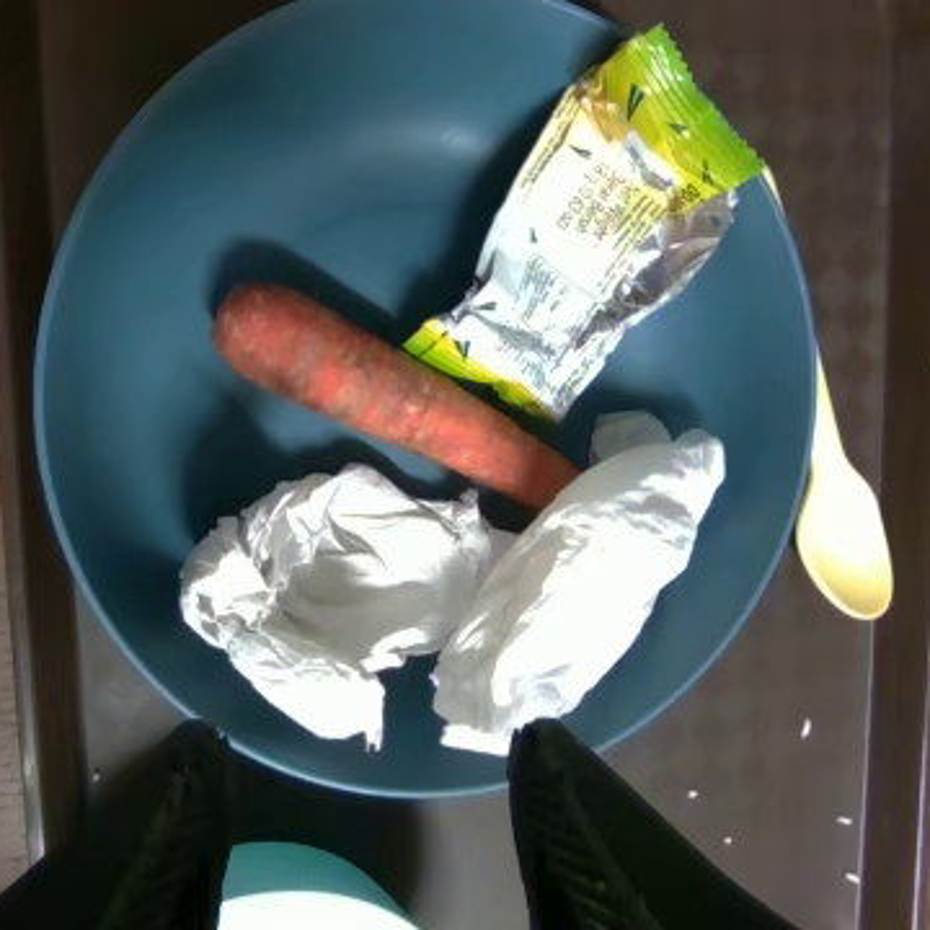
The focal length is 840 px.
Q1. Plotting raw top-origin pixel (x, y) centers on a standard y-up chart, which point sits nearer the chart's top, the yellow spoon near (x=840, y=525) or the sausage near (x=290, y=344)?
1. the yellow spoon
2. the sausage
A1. 1. the yellow spoon

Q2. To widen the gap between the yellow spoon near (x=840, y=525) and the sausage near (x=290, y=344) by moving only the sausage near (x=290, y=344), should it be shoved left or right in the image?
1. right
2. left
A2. 2. left

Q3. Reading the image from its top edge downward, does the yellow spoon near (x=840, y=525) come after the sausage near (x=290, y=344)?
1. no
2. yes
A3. 2. yes

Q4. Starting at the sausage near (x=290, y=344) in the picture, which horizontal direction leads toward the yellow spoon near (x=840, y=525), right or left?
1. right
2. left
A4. 1. right

